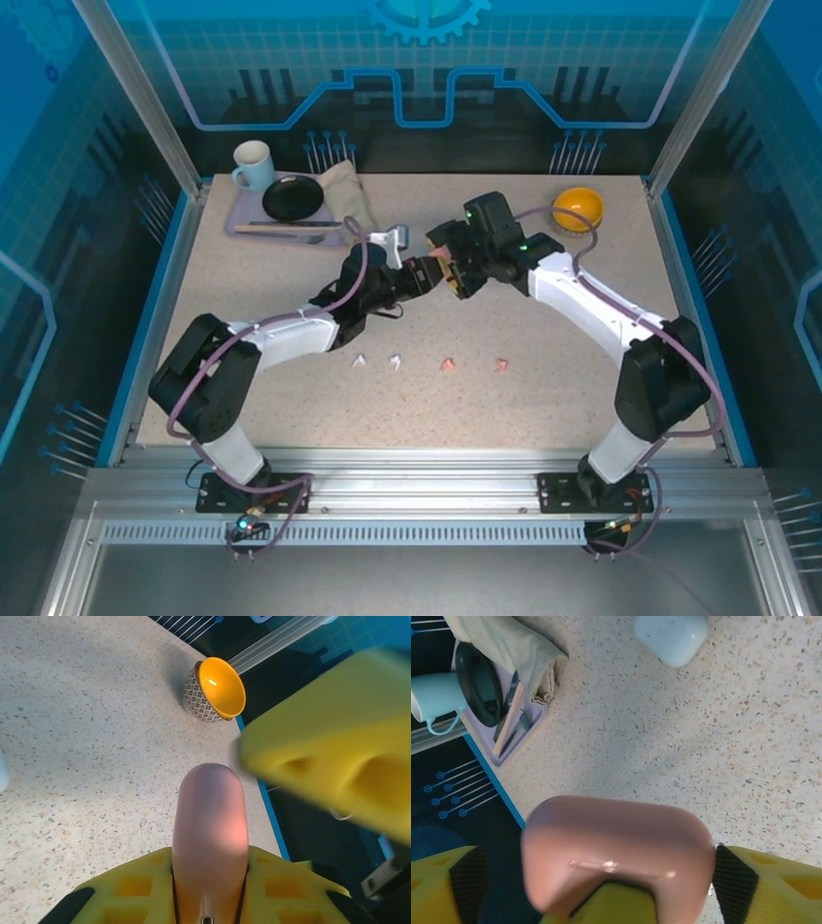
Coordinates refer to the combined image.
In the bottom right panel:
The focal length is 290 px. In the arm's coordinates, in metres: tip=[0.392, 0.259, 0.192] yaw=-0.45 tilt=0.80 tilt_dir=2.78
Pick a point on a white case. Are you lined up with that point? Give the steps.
White case: at (671, 625)
Going straight down, the gripper lands at: (599, 861)
Error right in the image ≈ -0.081 m, after correcting for the viewing angle (in raw pixels, the point is right of the landing spot)
Error up in the image ≈ 0.053 m
Image right, in the arm's axes = (cos(yaw), sin(yaw)) = (cos(-0.45), sin(-0.45)) = (0.900, -0.435)
Image up, in the arm's axes = (-sin(yaw), cos(yaw)) = (0.435, 0.900)
Move = error right · image right + error up · image up = -0.081 · (0.900, -0.435) + 0.053 · (0.435, 0.900) = (-0.050, 0.083) m
New position = tip + move = (0.392, 0.259) + (-0.050, 0.083) = (0.342, 0.342) m
Distance to move = √((-0.050)² + 0.083²) = 0.097 m
Lined up (within 0.02 m)? 0.097 ≥ 0.02, so no
